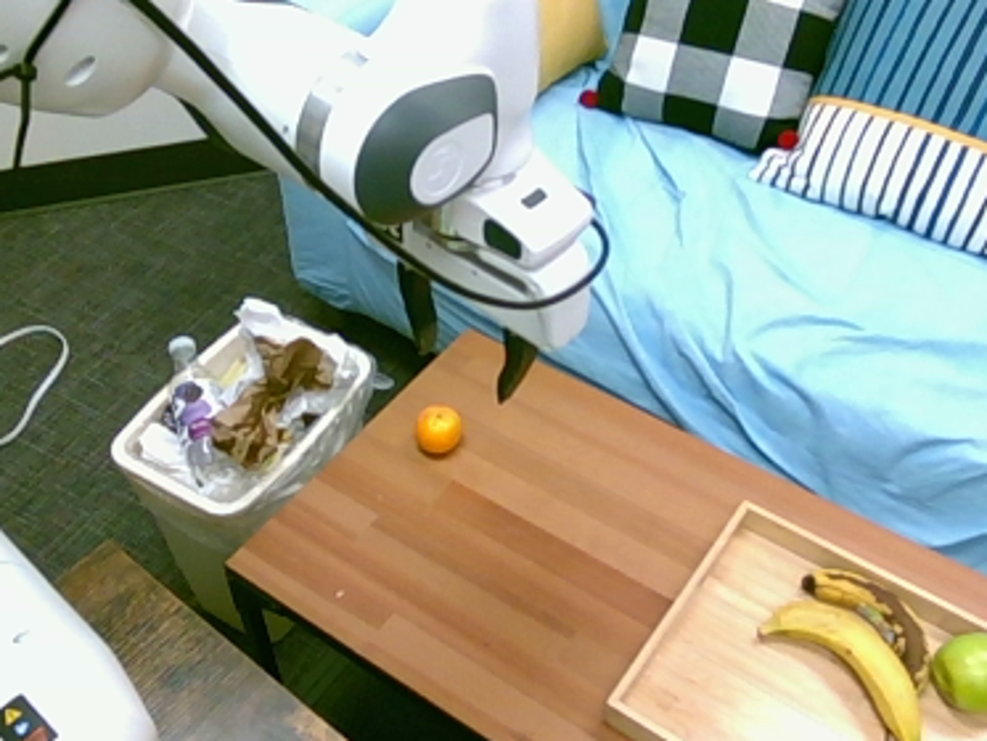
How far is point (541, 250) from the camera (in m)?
0.69
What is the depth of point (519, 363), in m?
0.83
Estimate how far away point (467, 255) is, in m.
0.77
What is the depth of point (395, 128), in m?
0.58
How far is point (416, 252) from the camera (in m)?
0.81
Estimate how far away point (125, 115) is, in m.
0.40
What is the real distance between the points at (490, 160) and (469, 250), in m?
0.14
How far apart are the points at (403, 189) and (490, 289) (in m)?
0.19
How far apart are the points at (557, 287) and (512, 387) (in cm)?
15.1
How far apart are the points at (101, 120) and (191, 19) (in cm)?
5.1
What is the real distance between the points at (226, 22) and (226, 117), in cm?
21.5
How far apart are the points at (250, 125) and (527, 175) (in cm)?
19.0
